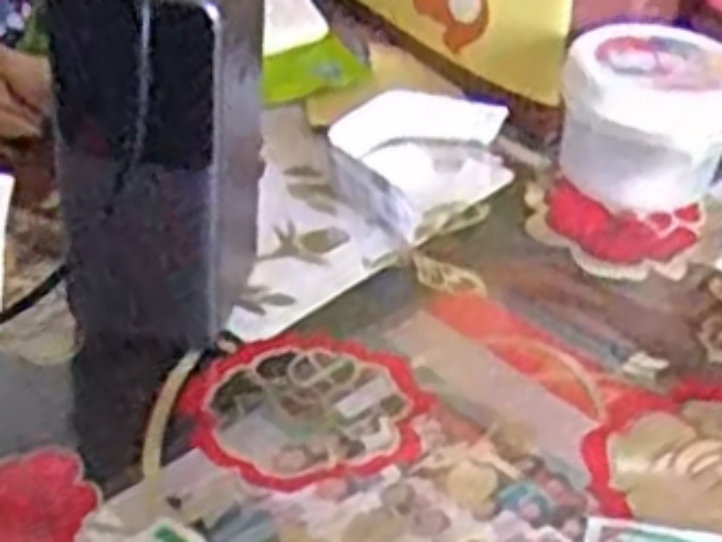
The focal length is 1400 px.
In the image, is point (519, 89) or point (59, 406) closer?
point (59, 406)

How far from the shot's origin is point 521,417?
45.0cm

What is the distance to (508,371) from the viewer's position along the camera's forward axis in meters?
0.470

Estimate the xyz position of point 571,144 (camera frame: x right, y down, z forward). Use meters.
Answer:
(0.081, -0.049, 0.556)

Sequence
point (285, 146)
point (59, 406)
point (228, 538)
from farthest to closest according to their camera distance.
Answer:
point (285, 146), point (59, 406), point (228, 538)

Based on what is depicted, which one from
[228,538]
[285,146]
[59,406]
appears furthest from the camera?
[285,146]

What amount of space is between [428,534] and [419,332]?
9.3 cm

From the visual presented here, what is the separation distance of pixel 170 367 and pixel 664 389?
16.2 centimetres

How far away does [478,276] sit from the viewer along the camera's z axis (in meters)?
0.511

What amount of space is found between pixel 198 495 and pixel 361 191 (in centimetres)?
15.7

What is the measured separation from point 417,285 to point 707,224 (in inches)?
4.68

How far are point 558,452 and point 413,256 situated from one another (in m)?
0.107

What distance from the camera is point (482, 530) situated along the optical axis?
0.414 meters

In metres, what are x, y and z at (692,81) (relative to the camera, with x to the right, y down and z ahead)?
(0.121, -0.069, 0.529)

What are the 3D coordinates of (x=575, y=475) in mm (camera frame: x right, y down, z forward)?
(65, 62, 432)

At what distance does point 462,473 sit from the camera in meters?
0.429

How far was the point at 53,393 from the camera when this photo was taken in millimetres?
450

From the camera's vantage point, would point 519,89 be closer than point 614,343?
No

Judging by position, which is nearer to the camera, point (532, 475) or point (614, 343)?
point (532, 475)

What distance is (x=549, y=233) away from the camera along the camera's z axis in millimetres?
532

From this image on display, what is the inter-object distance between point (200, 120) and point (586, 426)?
15.6cm

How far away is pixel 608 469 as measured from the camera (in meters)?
0.435

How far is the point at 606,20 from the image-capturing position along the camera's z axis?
55.0 centimetres
